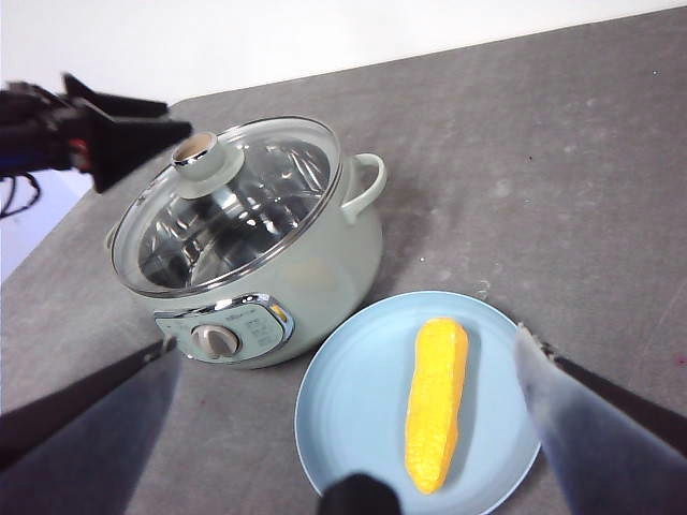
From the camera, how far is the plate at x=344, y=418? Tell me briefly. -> Estimated at 15.9 inches.
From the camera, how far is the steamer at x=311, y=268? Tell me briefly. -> Estimated at 15.8 inches.
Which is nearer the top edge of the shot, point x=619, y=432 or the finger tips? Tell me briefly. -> The finger tips are closer to the top edge than point x=619, y=432.
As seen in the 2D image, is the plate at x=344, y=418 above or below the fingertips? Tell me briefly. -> In the 2D image, the plate at x=344, y=418 is below the fingertips.
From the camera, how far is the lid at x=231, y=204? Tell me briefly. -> Estimated at 20.8 inches.
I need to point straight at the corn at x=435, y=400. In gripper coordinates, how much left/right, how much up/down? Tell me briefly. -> It's 2.4 inches to the right and 6.0 inches down.
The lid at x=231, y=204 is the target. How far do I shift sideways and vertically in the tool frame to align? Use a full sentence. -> It's 5.1 inches to the left and 2.6 inches down in the gripper's frame.
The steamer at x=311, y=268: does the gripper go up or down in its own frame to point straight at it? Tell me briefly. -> It's down.
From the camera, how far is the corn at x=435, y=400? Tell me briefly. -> Estimated at 13.9 inches.
